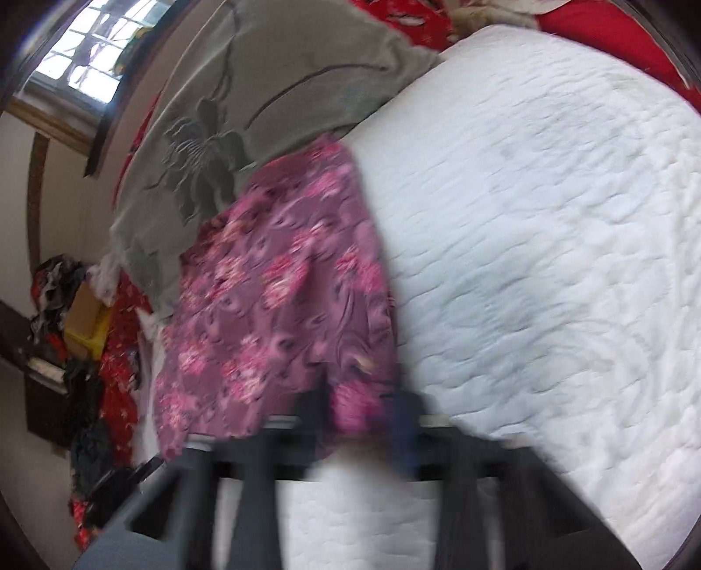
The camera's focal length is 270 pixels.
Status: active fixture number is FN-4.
Operator: Tell me which of pixel (311, 279) and the bare quilt at (548, 228) is more distant from the lens.
Robot: pixel (311, 279)
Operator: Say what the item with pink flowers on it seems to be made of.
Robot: Soft fabric
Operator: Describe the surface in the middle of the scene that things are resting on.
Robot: It is a white, quilted surface that looks like a bed or mattress.
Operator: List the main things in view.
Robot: Floral purple cloth, grey-green cushion, white quilted bedding, red patterned fabric, window, black gripper
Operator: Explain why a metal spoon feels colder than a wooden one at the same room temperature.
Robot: Metal conducts heat away from your hand faster than wood does.
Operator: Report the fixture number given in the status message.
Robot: FN-4
